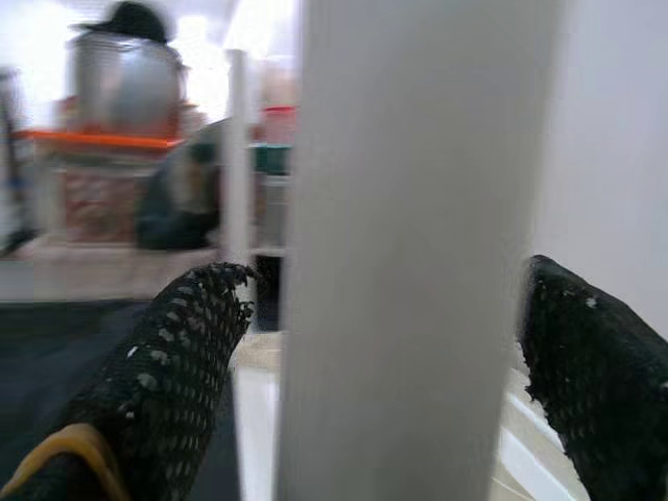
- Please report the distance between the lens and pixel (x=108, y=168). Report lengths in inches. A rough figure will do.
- 32in
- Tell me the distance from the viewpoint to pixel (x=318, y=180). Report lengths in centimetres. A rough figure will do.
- 6cm
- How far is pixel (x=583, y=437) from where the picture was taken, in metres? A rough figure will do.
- 0.07m
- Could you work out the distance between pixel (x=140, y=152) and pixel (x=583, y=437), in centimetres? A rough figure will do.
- 91cm
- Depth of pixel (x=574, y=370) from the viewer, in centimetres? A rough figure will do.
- 7cm
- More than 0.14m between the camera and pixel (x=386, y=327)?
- no
